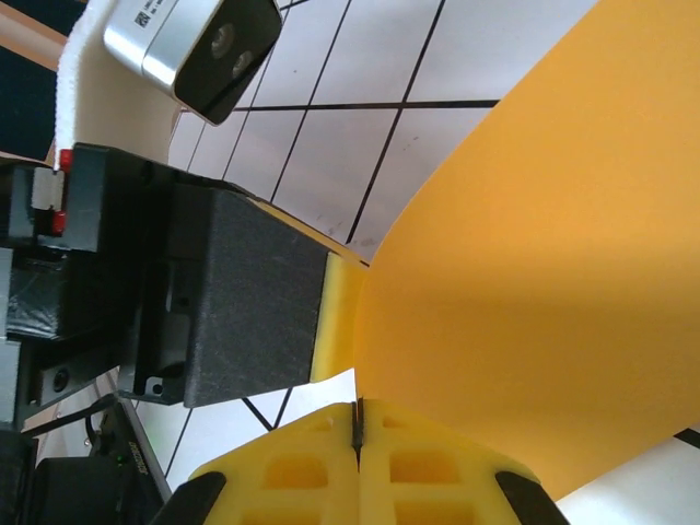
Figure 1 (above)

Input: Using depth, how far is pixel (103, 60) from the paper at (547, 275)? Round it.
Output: 15 cm
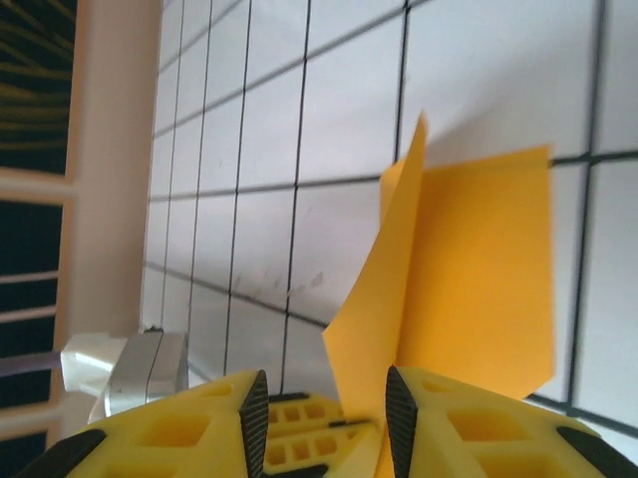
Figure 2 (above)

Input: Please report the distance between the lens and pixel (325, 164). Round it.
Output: 28 cm
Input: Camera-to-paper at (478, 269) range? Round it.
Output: 19 cm
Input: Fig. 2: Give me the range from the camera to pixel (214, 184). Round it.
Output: 43 cm
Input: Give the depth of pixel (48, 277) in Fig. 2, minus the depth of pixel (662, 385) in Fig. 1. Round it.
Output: 46 cm
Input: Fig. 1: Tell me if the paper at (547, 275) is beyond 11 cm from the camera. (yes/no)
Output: yes
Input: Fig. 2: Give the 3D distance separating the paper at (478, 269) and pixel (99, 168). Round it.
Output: 61 cm
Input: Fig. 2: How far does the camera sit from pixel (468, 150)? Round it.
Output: 20 cm
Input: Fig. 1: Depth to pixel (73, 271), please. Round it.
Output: 9 cm
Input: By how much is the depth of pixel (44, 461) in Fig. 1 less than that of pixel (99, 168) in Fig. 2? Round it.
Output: 29 cm
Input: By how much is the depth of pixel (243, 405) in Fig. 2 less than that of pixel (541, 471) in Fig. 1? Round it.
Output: 6 cm
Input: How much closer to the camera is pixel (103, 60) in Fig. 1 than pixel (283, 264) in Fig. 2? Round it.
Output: 20 cm
